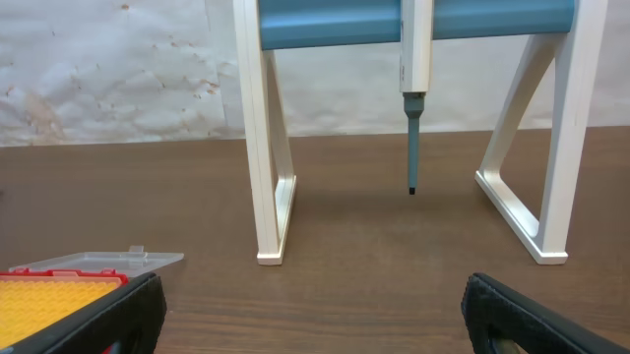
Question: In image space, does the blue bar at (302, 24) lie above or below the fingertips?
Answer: Above.

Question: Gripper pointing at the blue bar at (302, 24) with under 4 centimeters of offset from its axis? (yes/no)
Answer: no

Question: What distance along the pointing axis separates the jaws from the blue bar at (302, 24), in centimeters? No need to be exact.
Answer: Roughly 23 centimeters.

